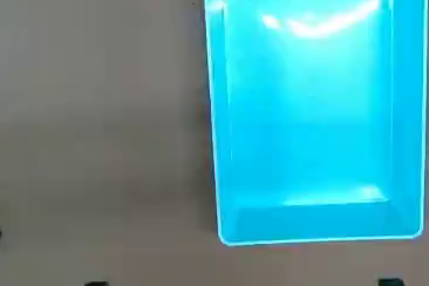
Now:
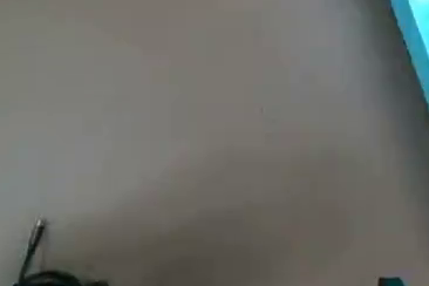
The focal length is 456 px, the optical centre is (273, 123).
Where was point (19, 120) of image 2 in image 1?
out of view
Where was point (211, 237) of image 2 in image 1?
[33, 160]
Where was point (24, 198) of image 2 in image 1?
out of view
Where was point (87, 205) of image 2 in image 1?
out of view
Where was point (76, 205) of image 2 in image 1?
out of view
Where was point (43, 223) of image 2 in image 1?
out of view
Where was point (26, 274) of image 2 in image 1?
out of view
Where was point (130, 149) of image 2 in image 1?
out of view
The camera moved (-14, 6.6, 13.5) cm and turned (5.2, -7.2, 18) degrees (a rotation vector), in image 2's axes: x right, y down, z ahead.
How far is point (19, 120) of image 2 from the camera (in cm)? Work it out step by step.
In image 1: out of view, so can't triangulate
Depth: about 50.6 cm
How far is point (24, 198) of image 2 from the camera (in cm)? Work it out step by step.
In image 1: out of view, so can't triangulate
Depth: about 51.4 cm
